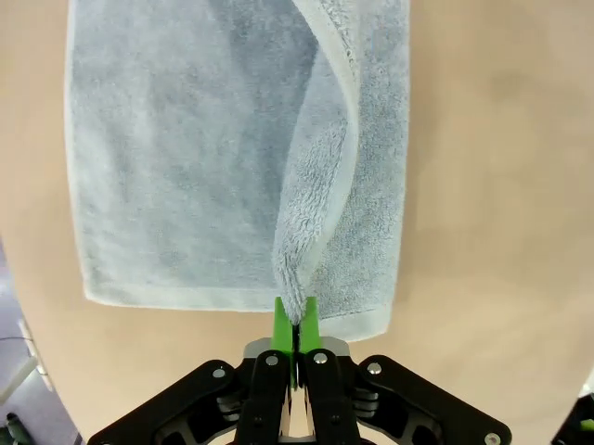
From the viewpoint of this photo, the point at [374, 249] is 19.6 centimetres away.
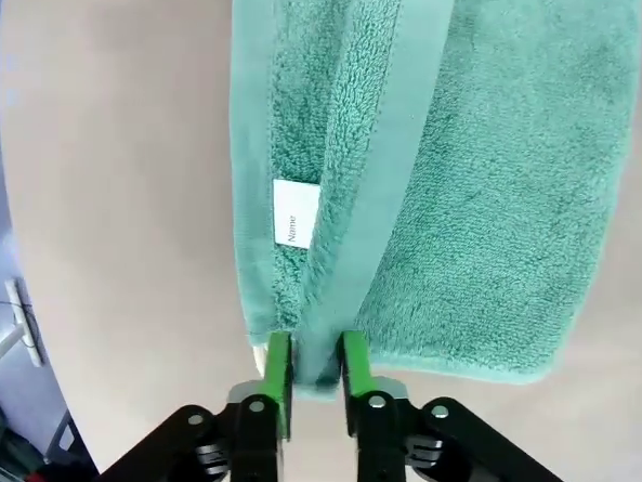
From the viewpoint of this photo, the point at [296, 447] is 24.5 centimetres away.
